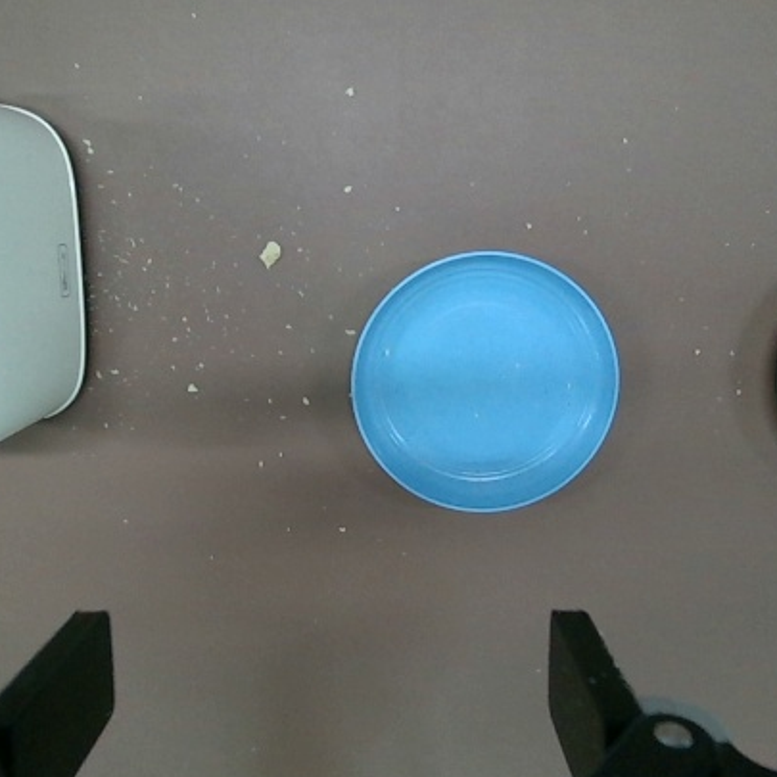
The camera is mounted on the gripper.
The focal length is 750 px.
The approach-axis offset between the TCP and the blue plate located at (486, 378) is 0.409 metres.
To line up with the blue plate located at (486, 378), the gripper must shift right.
